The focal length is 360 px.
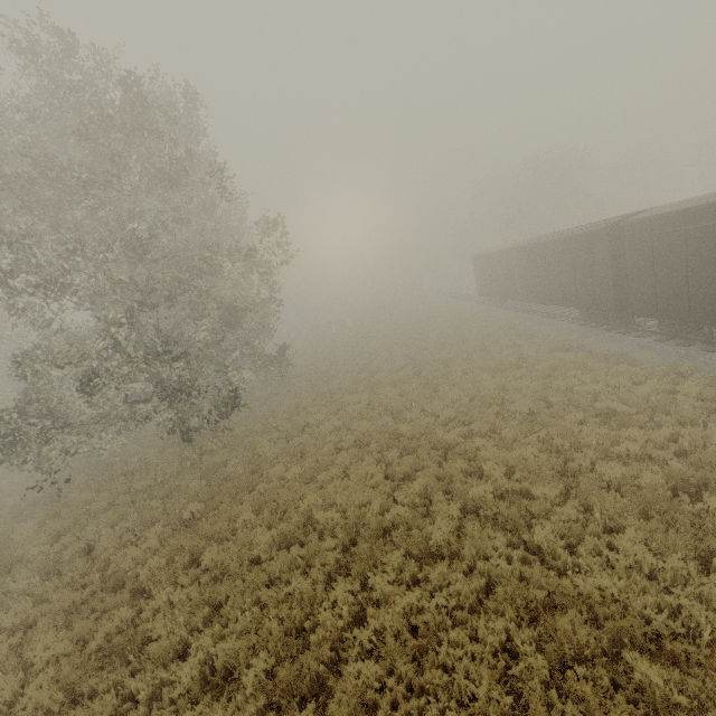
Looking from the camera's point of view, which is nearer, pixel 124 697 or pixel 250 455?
pixel 124 697

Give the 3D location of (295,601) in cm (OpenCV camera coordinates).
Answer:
(-114, 448, 659)

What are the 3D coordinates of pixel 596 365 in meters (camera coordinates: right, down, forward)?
(9.30, 0.28, 13.95)

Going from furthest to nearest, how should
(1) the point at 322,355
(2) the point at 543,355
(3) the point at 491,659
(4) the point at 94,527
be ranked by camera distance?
1. (1) the point at 322,355
2. (2) the point at 543,355
3. (4) the point at 94,527
4. (3) the point at 491,659

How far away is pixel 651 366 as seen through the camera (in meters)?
12.3

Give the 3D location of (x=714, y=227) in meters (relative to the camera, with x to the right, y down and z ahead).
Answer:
(10.26, -3.75, 10.31)

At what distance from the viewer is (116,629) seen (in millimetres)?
7164

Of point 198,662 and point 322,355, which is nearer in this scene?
point 198,662

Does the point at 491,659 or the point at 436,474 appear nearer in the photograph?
the point at 491,659

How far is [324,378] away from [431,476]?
1351cm

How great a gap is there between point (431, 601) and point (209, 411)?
34.9ft

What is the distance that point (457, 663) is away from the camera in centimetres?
477

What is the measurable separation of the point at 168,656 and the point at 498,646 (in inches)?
226

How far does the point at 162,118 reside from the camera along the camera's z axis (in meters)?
11.9

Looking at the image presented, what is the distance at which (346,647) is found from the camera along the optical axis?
5.93 meters

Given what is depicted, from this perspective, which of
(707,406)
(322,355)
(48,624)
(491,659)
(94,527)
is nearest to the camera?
(491,659)

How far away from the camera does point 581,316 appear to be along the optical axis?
18.8m

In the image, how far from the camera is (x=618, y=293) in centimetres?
1520

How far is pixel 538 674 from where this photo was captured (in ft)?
15.4

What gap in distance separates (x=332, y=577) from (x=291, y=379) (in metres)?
18.5

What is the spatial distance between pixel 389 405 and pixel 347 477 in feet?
14.8

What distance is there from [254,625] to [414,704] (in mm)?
3217

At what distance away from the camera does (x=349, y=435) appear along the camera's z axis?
13.0 metres
